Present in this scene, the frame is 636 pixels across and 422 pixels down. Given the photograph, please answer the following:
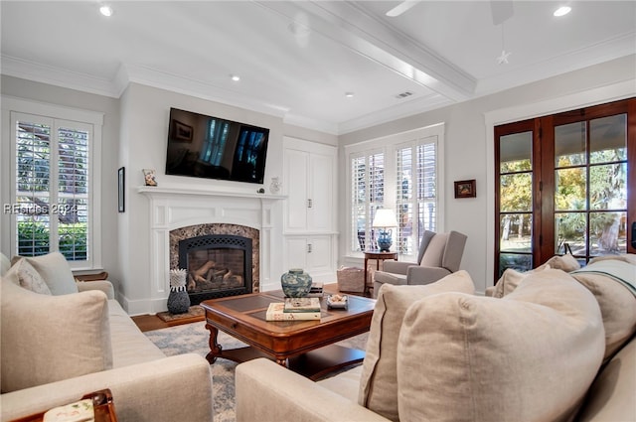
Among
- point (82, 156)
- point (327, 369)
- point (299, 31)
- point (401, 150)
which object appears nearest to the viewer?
point (327, 369)

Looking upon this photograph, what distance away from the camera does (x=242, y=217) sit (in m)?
4.76

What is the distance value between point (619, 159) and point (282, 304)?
141 inches

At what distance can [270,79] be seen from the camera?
13.7 feet

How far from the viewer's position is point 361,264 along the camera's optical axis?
586cm

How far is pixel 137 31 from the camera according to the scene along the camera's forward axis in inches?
123

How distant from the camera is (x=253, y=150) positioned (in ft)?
15.8

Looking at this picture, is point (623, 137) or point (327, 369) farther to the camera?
point (623, 137)

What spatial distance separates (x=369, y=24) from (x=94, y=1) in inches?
87.2

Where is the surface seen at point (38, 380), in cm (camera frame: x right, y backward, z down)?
(-82, -100, 50)

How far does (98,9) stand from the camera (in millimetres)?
2814

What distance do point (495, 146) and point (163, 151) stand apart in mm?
4068

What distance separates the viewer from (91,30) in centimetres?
312

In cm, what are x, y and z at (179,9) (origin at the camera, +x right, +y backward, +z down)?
(-113, -278, -165)

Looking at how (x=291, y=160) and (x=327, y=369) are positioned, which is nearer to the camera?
(x=327, y=369)

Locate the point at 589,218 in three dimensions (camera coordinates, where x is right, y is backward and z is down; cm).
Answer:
(282, -353, 8)

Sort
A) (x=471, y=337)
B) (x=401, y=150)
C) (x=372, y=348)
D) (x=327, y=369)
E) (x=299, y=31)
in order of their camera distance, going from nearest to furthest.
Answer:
1. (x=471, y=337)
2. (x=372, y=348)
3. (x=327, y=369)
4. (x=299, y=31)
5. (x=401, y=150)

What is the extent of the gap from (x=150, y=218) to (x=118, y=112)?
1.46 metres

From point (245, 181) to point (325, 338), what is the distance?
3.22 m

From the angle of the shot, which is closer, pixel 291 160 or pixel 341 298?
pixel 341 298

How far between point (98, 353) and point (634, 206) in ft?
14.2

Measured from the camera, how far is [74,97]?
13.2ft

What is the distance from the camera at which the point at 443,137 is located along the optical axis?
4.72 m
